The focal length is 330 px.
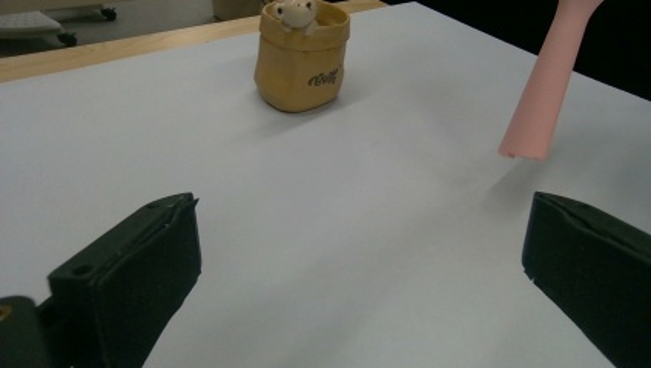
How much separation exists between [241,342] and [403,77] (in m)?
0.33

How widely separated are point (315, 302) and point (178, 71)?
0.923 feet

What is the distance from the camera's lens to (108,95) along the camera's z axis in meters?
0.30

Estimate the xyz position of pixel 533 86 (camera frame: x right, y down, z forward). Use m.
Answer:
(0.143, -0.068, 0.228)

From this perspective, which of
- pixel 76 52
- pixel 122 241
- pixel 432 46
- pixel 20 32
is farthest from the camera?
pixel 20 32

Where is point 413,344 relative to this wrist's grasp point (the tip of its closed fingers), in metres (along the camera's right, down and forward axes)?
(0.037, 0.078, 0.064)

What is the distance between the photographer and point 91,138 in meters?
0.26

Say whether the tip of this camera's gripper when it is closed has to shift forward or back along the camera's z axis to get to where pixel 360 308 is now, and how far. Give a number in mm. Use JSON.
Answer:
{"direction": "forward", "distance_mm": 74}

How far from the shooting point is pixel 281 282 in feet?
0.63

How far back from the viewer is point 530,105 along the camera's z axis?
0.23m

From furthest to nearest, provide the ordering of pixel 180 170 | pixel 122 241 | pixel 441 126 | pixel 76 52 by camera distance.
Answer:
pixel 76 52
pixel 441 126
pixel 180 170
pixel 122 241

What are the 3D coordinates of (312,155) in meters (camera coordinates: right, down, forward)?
(-0.011, -0.024, 0.274)

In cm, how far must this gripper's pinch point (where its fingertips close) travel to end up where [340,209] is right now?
12.4

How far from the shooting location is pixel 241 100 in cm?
31.9

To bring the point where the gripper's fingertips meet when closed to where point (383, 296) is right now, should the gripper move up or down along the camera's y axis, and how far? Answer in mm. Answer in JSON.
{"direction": "down", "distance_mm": 58}

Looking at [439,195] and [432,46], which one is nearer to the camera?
[439,195]

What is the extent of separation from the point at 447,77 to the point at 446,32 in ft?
0.50

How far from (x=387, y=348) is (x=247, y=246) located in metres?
0.10

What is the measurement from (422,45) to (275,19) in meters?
0.27

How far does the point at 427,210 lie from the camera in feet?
0.81

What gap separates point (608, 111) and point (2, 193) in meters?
0.57

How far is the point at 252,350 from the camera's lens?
0.543 ft

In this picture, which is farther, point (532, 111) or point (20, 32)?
point (20, 32)

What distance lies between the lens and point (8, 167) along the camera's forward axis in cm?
22.9

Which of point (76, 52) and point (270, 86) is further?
point (76, 52)

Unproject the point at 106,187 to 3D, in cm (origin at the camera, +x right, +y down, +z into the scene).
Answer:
(-15.0, 0.2, 22.7)

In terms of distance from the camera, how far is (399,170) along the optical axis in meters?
0.27
